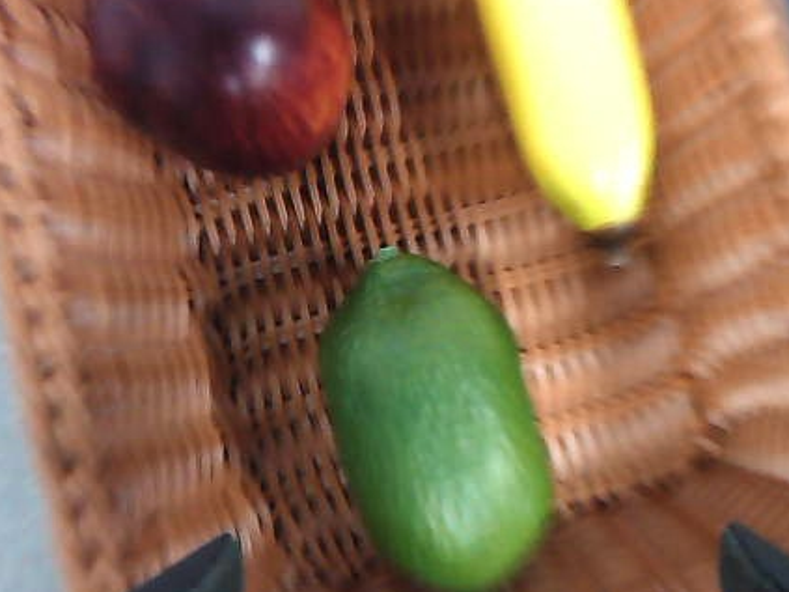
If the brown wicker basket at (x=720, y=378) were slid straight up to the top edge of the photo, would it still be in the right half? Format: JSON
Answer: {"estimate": "yes"}
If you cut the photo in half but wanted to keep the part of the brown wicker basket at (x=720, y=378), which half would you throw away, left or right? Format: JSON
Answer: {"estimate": "left"}
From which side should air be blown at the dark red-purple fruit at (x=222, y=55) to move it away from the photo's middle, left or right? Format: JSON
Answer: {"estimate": "right"}
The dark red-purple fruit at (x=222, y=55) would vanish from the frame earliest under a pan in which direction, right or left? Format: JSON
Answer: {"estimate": "right"}
